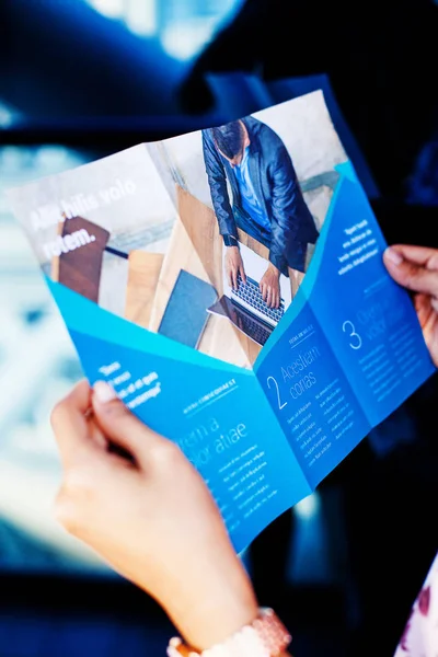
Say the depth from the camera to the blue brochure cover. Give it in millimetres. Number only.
519
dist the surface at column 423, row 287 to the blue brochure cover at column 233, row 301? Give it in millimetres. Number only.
187
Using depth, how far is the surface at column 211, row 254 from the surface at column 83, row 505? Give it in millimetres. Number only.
173
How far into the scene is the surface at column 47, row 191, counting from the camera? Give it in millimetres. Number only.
452
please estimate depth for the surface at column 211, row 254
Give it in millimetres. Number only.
511
